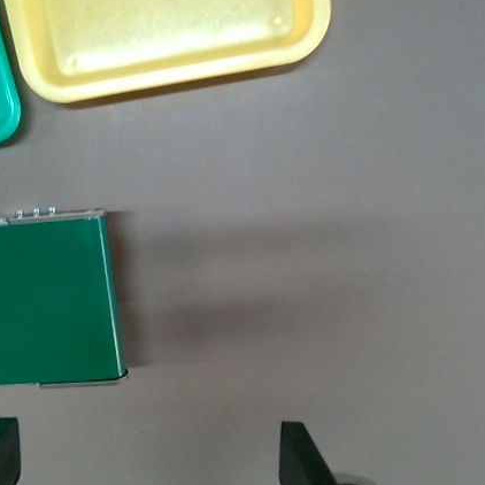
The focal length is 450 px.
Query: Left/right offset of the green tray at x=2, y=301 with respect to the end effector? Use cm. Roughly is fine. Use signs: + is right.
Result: -15
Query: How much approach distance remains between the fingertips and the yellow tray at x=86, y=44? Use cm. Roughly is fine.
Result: 26
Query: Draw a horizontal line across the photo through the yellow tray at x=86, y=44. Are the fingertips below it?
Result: yes
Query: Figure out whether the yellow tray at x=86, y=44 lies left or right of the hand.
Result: left
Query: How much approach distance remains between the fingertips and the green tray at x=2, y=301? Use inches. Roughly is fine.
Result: 9
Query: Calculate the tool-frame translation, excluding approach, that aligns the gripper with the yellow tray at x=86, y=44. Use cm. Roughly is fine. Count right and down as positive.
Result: [-7, -23]
